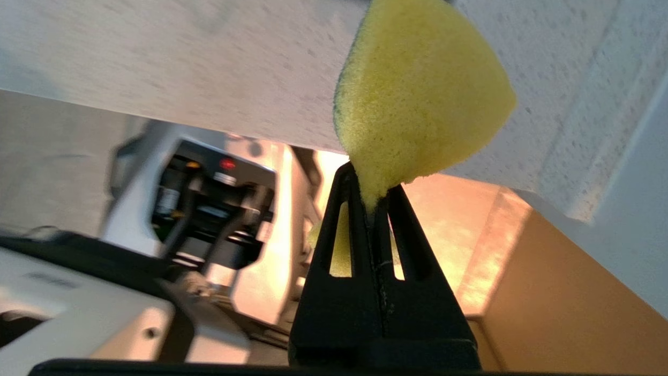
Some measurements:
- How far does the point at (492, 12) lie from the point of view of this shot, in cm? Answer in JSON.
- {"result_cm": 21.7}
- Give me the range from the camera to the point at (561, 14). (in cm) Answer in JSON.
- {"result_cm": 21.6}
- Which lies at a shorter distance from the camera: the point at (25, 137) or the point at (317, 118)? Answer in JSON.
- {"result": "point at (317, 118)"}
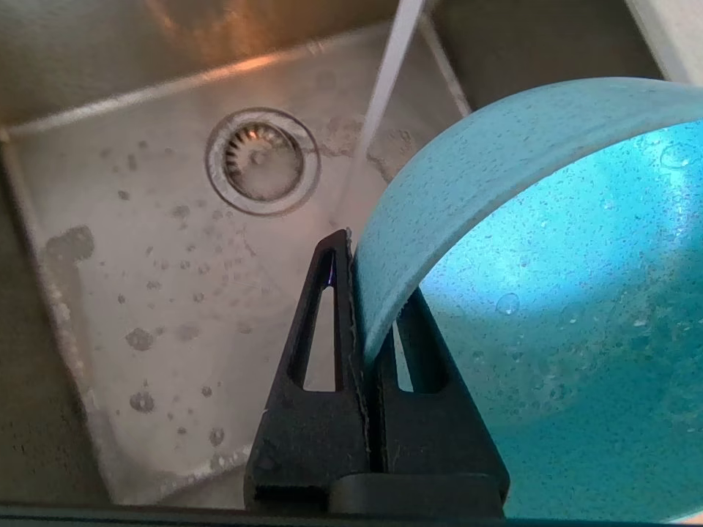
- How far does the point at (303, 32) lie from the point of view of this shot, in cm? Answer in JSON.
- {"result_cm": 50.5}
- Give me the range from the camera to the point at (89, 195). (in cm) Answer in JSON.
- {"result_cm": 45.4}
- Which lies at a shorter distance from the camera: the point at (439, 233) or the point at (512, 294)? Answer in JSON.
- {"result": "point at (439, 233)"}
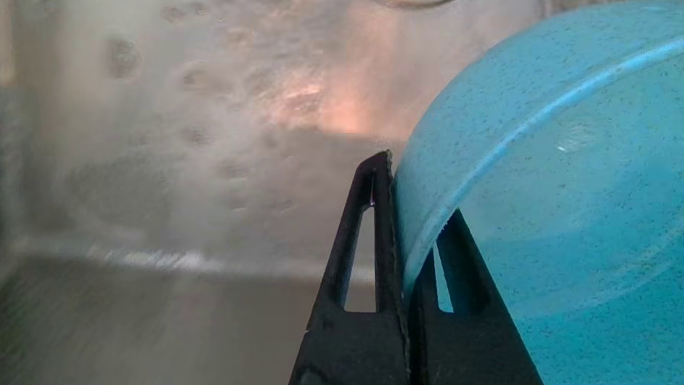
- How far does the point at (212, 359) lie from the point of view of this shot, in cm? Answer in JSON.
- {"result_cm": 30.9}
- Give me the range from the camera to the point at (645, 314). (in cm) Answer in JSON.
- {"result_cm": 15.0}
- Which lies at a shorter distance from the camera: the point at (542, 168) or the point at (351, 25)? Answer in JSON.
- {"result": "point at (542, 168)"}
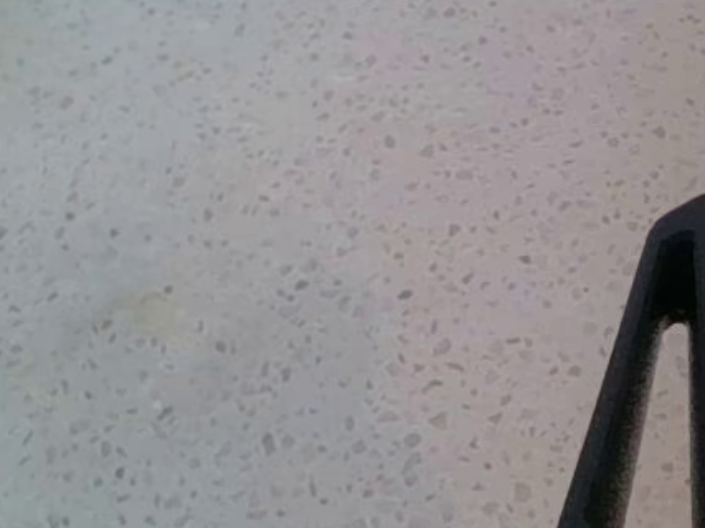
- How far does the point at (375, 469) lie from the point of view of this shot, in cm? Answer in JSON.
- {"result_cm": 28.5}
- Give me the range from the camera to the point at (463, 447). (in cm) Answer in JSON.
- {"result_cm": 28.1}
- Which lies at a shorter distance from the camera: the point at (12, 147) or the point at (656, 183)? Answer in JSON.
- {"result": "point at (656, 183)"}
